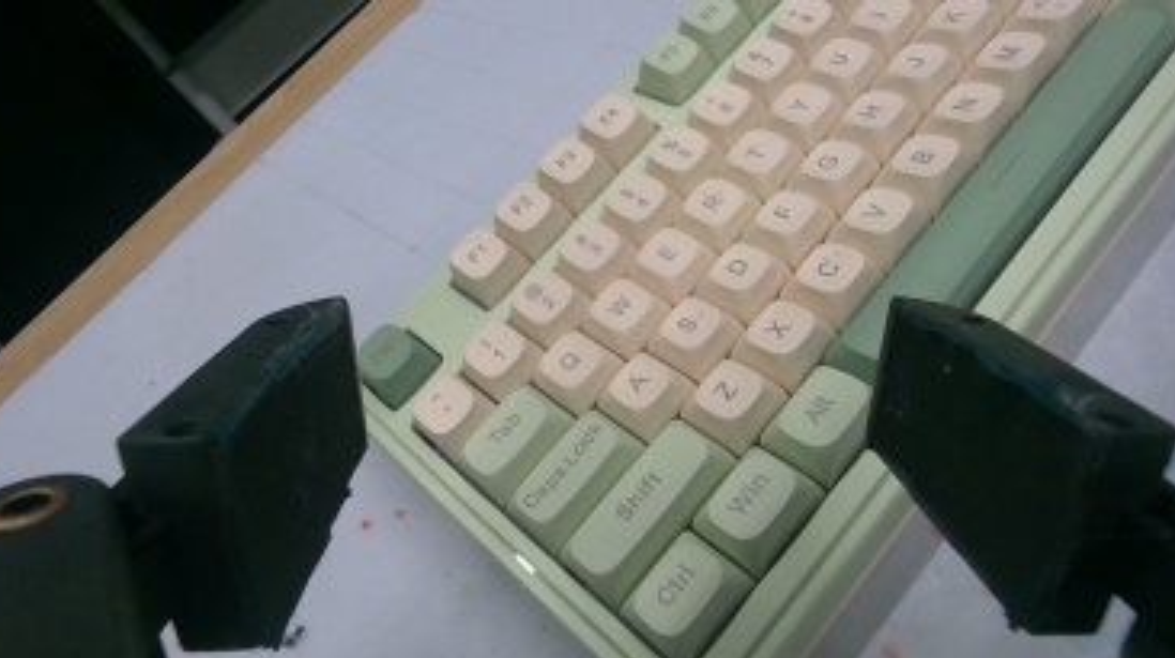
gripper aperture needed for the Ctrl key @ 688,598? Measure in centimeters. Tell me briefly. It's about 2.1 cm across.
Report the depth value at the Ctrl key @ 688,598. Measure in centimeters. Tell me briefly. I'd estimate 13.4 cm.
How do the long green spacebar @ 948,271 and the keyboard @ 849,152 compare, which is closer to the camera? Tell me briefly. The long green spacebar is nearer.
